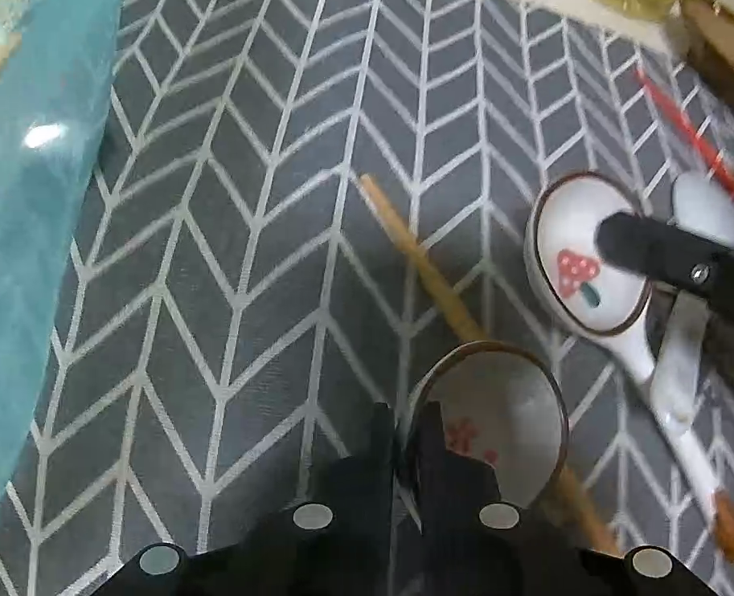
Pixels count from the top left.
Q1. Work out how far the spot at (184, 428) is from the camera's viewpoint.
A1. 5.5 in

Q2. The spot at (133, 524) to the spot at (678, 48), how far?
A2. 16.8 in

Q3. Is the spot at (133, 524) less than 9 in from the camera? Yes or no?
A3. yes

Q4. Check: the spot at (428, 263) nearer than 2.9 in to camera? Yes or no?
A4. no

